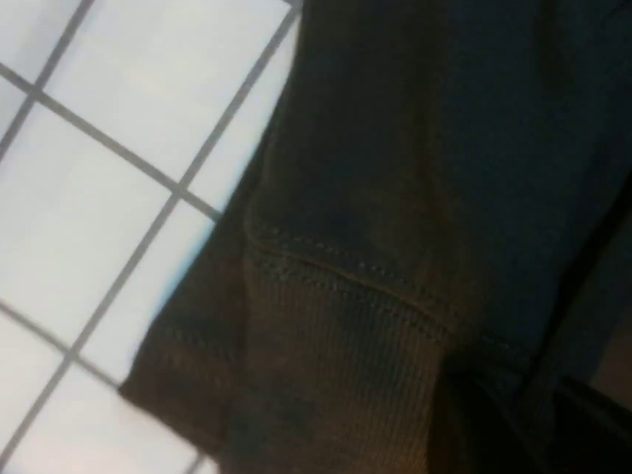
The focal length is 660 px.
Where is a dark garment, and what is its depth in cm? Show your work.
Position in the image: (480, 172)
Opposite edges: (259, 146), (619, 315)
Span in the image = √((619 - 259)² + (315 - 146)²) = 398 px
Real span ≈ 7.5 cm
Distance from the camera = focal length · real span / span in the image = 660 · 7.5 / 398 = 12.4 cm
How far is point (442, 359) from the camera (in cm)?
11.8
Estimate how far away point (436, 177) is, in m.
0.12
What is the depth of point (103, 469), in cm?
15.1
